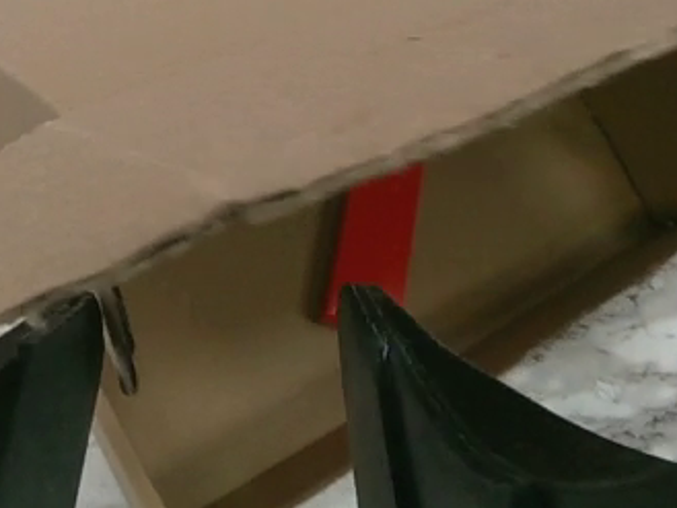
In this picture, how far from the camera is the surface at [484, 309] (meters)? 0.330
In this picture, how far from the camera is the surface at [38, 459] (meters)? 0.095
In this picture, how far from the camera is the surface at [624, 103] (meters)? 0.352
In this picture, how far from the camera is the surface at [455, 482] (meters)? 0.064
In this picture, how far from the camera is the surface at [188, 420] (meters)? 0.283
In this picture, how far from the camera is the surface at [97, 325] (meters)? 0.131
